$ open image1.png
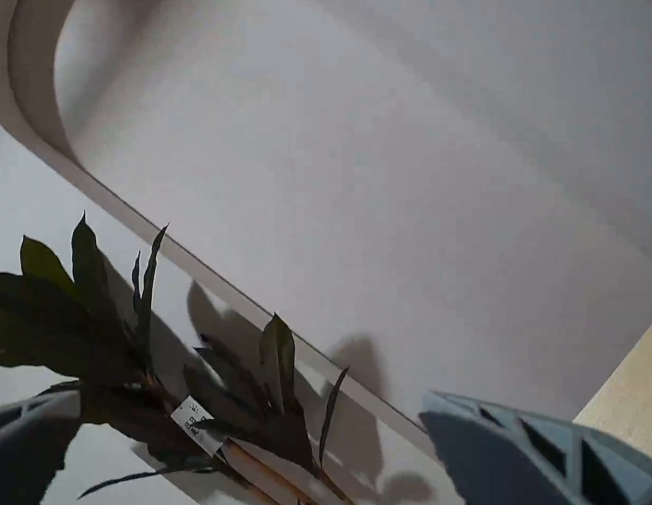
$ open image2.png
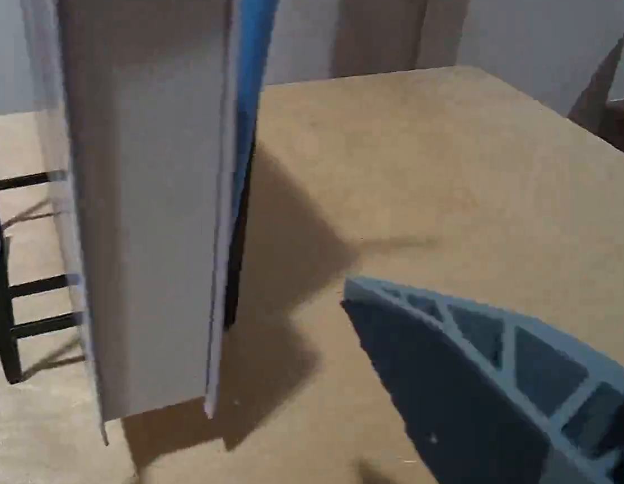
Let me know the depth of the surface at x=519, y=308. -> about 33 cm
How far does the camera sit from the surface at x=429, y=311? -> about 10 cm
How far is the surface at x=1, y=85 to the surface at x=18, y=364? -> about 133 cm
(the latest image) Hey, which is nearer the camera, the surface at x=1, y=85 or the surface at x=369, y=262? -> the surface at x=369, y=262
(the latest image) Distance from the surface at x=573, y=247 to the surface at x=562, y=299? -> about 6 cm
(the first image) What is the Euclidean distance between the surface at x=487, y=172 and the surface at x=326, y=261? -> about 50 cm
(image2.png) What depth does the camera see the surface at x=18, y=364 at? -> about 23 cm
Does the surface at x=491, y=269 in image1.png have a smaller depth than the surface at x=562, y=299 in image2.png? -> no
